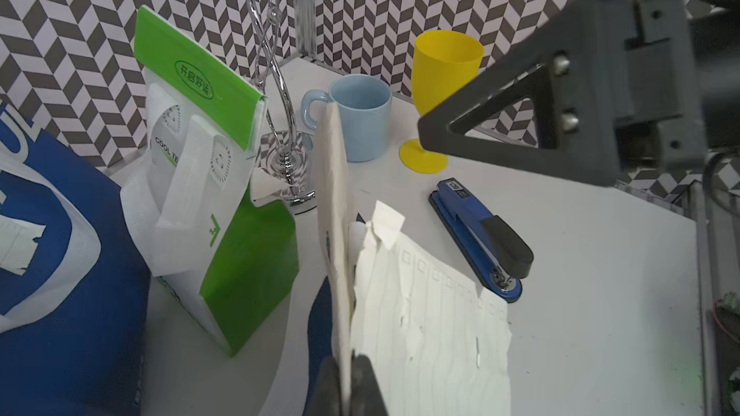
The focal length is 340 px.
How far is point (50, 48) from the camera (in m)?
0.405
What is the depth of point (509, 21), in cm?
52.0
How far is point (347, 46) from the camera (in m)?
0.723
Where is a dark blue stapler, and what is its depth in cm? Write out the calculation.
Position in the image: (499, 256)
Endpoints: (434, 191), (520, 280)
Span in pixels = sqrt((520 - 434)^2 + (280 - 191)^2) = 124 px
Real span: about 14.6 cm
Depth = focal length * real span / span in pixels = 340 * 14.6 / 124 = 40.0 cm
